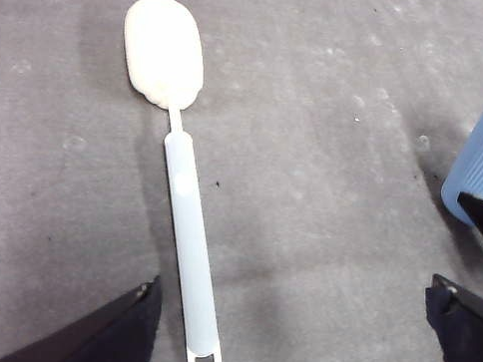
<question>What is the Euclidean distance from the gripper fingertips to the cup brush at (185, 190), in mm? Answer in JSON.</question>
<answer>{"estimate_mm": 183}</answer>
